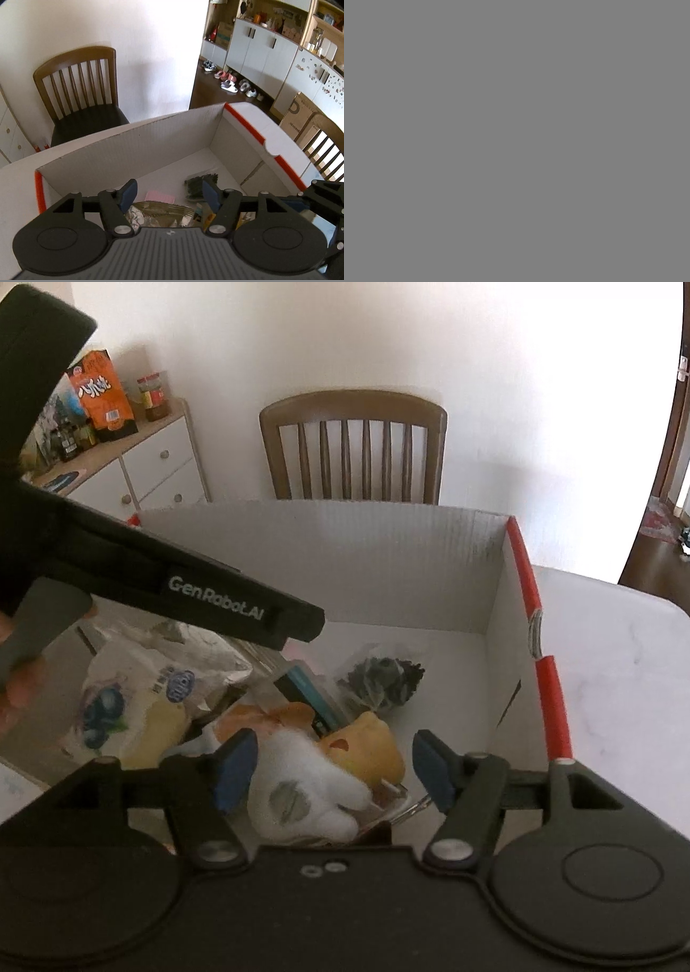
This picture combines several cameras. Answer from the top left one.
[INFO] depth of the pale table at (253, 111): 0.422 m.
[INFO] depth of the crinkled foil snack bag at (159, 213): 0.160 m.
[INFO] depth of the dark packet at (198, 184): 0.232 m.
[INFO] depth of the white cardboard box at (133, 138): 0.188 m.
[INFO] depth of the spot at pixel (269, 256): 0.038 m.
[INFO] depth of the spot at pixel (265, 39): 1.432 m.
